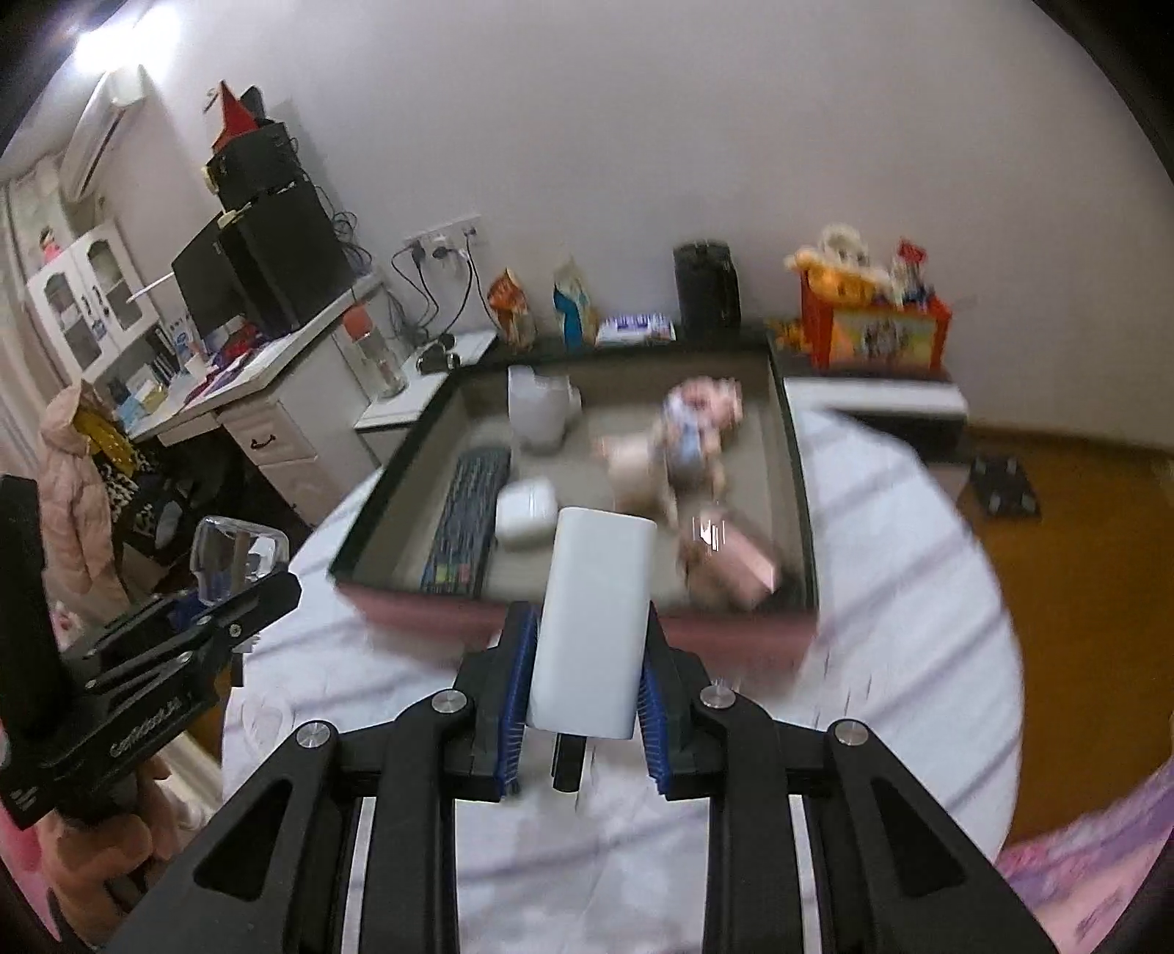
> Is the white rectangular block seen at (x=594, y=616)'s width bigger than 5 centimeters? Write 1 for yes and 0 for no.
0
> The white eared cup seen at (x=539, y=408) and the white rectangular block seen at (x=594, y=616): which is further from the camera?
The white eared cup
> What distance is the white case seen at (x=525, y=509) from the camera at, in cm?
29.6 centimeters
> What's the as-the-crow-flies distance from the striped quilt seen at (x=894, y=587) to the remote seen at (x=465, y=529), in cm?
27.9 centimeters
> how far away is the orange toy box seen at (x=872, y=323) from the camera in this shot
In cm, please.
72.9 centimeters
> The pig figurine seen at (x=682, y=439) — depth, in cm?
28.1 centimeters
